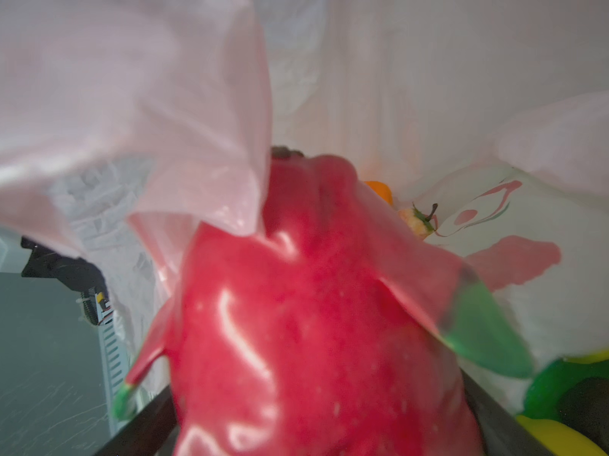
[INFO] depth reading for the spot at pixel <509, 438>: 0.058 m.
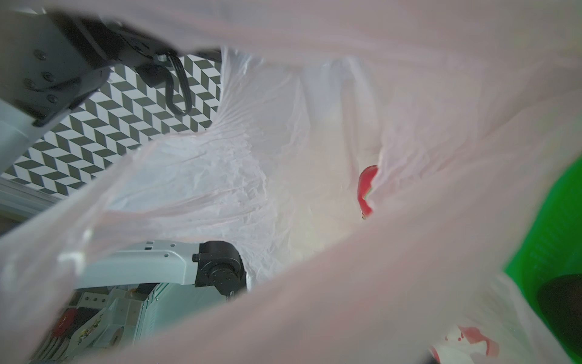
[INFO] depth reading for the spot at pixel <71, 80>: 0.171 m.
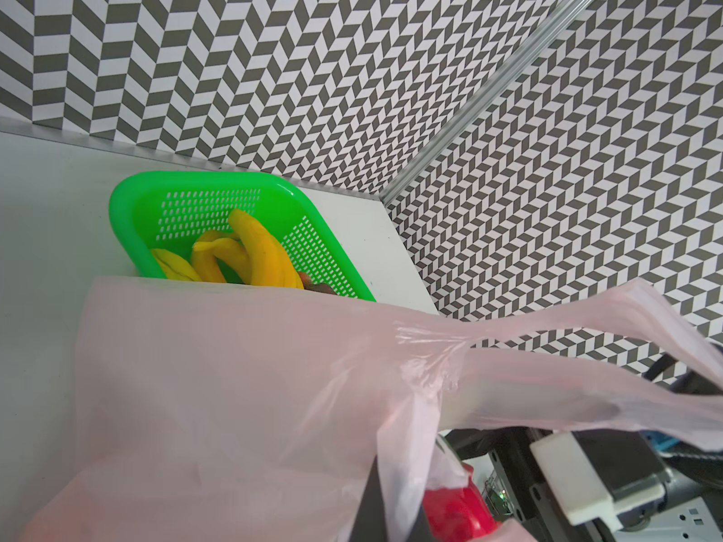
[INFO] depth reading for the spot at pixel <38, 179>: 0.374 m.
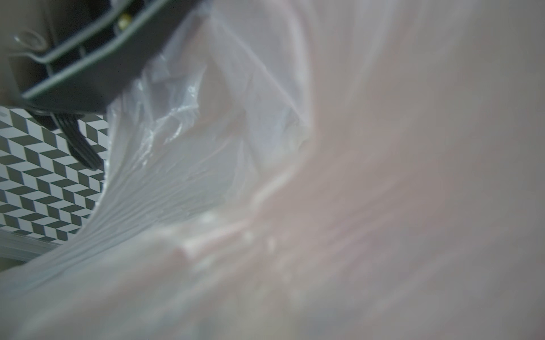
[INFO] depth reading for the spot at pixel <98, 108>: 0.078 m.
